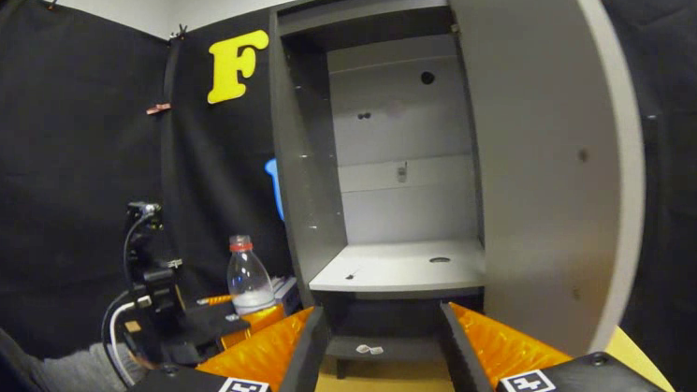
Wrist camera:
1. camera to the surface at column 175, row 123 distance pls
100.4 cm
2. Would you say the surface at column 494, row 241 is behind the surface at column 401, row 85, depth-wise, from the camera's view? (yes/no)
No
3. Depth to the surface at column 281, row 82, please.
50.8 cm
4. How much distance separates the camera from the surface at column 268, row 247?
98.7 cm
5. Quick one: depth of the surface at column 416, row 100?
71.5 cm
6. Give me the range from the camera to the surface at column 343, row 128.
77.2 cm
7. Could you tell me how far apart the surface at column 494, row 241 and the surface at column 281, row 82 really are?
47.6 cm
